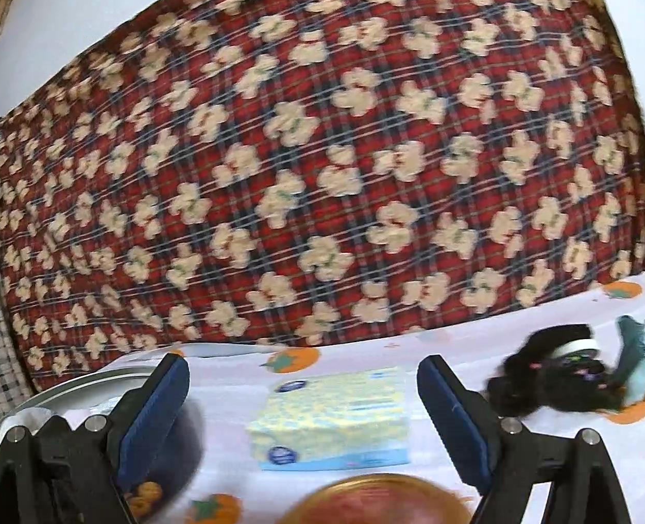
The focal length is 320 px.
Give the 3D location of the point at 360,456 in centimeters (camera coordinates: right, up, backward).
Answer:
(3.2, -15.1, -21.3)

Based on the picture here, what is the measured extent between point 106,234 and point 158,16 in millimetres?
474

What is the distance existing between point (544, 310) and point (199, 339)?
61.3cm

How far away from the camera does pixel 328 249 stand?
468 mm

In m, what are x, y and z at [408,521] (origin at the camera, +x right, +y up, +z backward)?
(0.044, -0.125, -0.111)

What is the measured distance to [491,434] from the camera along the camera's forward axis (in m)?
0.066

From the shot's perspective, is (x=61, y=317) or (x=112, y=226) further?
(x=61, y=317)

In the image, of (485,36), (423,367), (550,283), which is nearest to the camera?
(423,367)

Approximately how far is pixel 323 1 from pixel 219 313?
0.579 m

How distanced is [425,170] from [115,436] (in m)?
0.452

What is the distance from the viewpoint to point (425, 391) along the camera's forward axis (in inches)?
4.00

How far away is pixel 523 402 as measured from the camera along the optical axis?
21.9 cm

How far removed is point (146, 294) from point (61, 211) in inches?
12.55

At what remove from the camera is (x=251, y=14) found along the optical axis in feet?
1.416

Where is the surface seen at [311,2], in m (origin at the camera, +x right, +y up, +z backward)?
(-0.010, 0.451, -0.414)

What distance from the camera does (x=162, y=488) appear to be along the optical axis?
0.615ft

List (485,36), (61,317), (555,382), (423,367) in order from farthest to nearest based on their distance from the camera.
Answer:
(61,317) > (485,36) > (555,382) > (423,367)

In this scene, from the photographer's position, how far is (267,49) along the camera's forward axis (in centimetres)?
43.3

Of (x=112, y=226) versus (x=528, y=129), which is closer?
(x=528, y=129)

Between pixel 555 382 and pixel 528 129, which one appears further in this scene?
pixel 528 129

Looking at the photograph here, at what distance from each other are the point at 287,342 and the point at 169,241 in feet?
0.880

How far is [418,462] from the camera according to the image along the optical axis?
209mm

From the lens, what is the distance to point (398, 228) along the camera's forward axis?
1.464 feet
